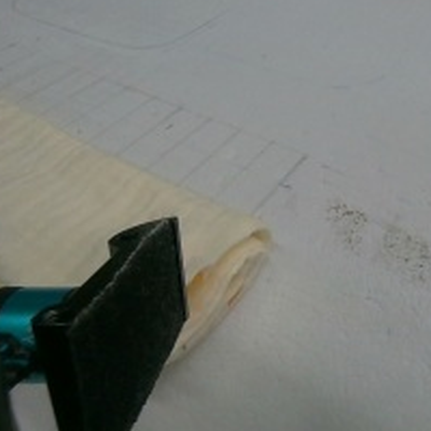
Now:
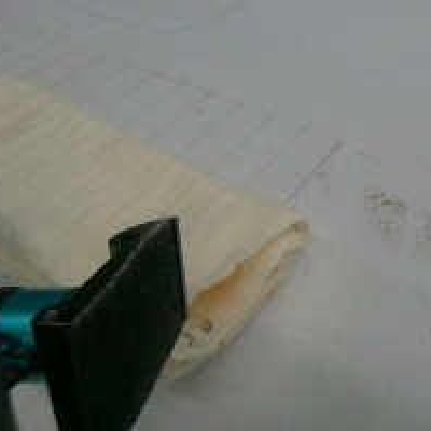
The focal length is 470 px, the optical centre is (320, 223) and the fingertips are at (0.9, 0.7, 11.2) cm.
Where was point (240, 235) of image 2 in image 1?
[201, 244]
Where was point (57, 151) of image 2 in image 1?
[26, 164]
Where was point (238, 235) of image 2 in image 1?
[199, 244]
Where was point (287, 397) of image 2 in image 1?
[249, 398]
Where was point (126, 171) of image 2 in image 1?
[91, 184]
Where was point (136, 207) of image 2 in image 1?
[100, 219]
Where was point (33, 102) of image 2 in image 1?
[1, 115]
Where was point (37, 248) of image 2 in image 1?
[1, 259]
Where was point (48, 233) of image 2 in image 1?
[12, 244]
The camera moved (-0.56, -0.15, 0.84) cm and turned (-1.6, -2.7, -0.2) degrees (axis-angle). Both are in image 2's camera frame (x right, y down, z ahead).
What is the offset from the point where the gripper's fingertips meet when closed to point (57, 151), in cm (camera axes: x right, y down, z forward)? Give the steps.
Same point in image 1: (26, 164)
Lens distortion: small
Without the rotation = (26, 164) rotated by (1.6, 2.7, 0.2) degrees = (55, 151)
Parallax in x = 55 - 57 = -2 px, too small to triangulate
Estimated depth ≈ 18.4 cm
Right of the camera = (x - centre x) × depth / focal length = (57 - 320) × 18.4 / 470 = -10.3 cm
Down from the camera = (y - centre y) × depth / focal length = (151 - 223) × 18.4 / 470 = -2.8 cm
Offset = (right, down, depth) - fingertips = (-10.3, -2.8, 18.4) - (0.9, 0.7, 11.2) = (-11.2, -3.5, 7.2) cm
Is that point where the fingertips would close? no
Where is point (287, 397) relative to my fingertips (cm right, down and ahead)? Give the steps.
Same point in image 1: (249, 398)
Lens distortion: small
Without the rotation = (249, 398) rotated by (1.6, 2.7, 0.2) degrees = (272, 382)
Parallax in x = 272 - 287 = -15 px
Pixels from centre = 272 - 320 = -48 px
Depth = (focal length × move right - pixels from centre × move ahead) / parallax = (470 × (-0.56) - (-48) × 0.84) / (-15) = (-263.2 - (-40.32)) / (-15) = -222.88 / (-15) = 14.9 cm
Right of the camera = (x - centre x) × depth / focal length = (287 - 320) × 14.9 / 470 = -1.0 cm
Down from the camera = (y - centre y) × depth / focal length = (397 - 223) × 14.9 / 470 = 5.5 cm
Offset = (right, down, depth) - fingertips = (-1.0, 5.5, 14.9) - (0.9, 0.7, 11.2) = (-1.9, 4.8, 3.7) cm
Is that point where the fingertips would close? no
